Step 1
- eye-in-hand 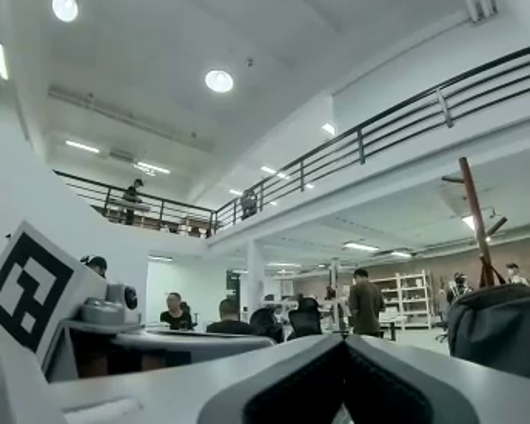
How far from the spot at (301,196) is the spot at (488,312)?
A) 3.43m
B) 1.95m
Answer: A
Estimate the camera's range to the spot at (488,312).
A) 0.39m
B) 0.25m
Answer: A
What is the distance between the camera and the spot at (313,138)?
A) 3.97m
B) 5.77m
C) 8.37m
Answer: B
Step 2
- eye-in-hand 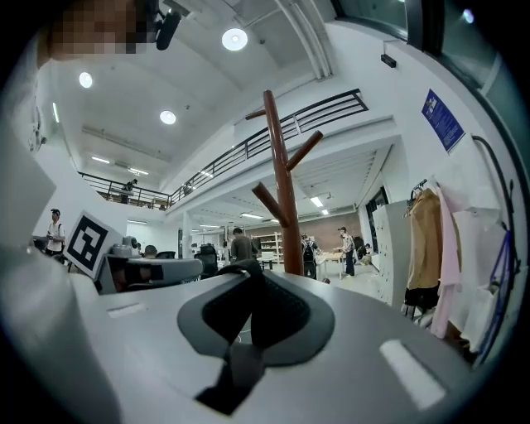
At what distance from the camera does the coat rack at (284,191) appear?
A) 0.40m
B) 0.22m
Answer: B
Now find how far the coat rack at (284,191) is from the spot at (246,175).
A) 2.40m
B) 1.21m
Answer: A
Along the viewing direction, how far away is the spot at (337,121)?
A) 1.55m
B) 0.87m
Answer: A
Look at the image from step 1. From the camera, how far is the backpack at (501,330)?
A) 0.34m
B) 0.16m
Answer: A
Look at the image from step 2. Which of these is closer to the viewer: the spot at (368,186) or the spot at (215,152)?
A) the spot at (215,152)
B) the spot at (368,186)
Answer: B
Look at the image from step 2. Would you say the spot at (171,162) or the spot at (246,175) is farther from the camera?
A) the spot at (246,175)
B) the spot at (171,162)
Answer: B
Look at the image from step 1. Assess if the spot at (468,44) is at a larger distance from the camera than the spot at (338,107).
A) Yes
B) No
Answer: B
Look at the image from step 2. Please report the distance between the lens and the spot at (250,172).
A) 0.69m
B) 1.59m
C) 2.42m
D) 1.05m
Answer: C
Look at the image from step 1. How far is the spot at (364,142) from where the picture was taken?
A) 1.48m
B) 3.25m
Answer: B
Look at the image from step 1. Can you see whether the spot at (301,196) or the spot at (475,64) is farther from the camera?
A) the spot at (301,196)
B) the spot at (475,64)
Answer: A
